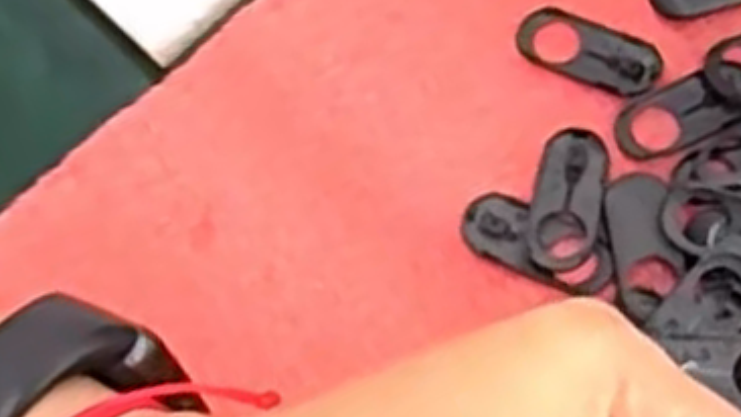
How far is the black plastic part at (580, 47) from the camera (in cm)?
30.4
